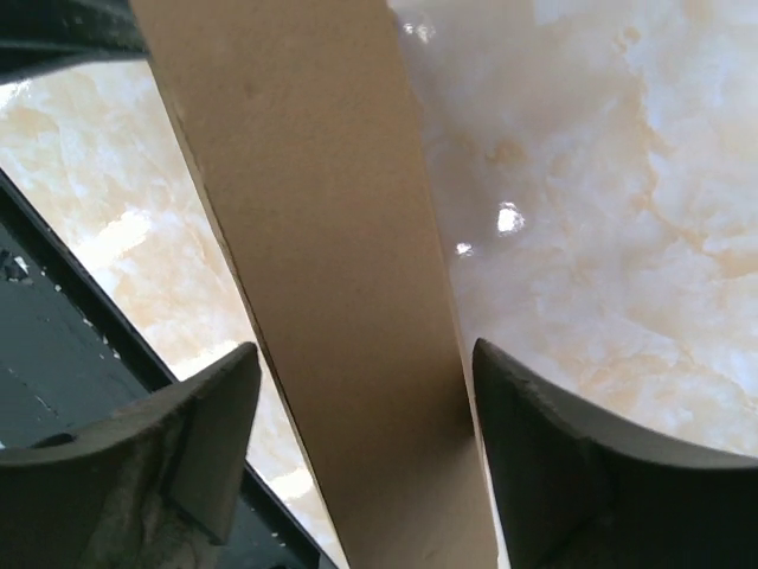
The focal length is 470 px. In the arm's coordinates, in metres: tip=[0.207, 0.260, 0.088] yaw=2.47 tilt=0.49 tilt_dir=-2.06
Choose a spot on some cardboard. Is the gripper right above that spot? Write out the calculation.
Cardboard: at (286, 91)
Where the gripper would land: (367, 351)
Gap right in the image ≈ -0.011 m
Gap up in the image ≈ 0.077 m
Image right, in the arm's axes = (cos(yaw), sin(yaw)) = (cos(2.47), sin(2.47)) = (-0.783, 0.622)
Image up, in the arm's axes = (-sin(yaw), cos(yaw)) = (-0.622, -0.783)
Move = gap right * image right + gap up * image up = -0.011 * (-0.783, 0.622) + 0.077 * (-0.622, -0.783) = (-0.039, -0.067) m
Goal = tip + move = (0.207, 0.260) + (-0.039, -0.067) = (0.168, 0.193) m
Length of the move = sqrt((-0.039)^2 + (-0.067)^2) = 0.078 m
Lined up (within 0.02 m)? 0.078 >= 0.02, so no
